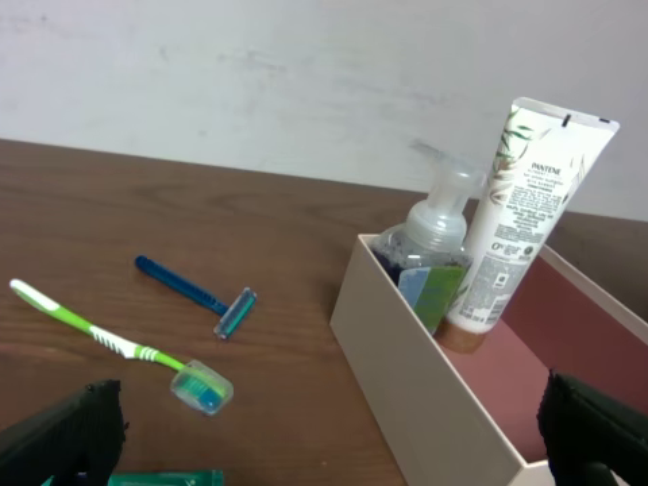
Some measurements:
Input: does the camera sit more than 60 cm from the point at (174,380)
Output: no
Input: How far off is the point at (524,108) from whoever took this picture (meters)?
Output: Roughly 0.296 m from the viewpoint.
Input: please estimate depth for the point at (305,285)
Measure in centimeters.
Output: It's roughly 42.3 cm from the lens.
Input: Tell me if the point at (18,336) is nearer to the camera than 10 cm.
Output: no
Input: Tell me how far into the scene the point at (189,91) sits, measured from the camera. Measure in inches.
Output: The point at (189,91) sits about 21.3 in away.
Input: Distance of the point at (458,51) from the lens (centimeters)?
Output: Roughly 58.1 cm from the viewpoint.
